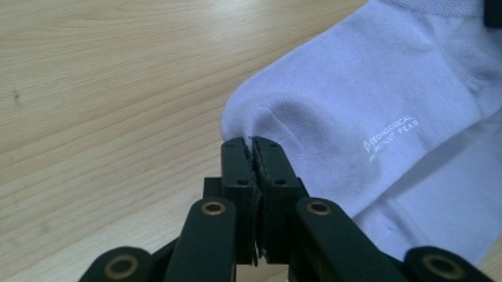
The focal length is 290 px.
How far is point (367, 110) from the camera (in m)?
0.130
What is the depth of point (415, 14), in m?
0.154
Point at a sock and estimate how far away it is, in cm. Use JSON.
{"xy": [369, 95], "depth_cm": 13.7}
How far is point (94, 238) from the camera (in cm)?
15.9
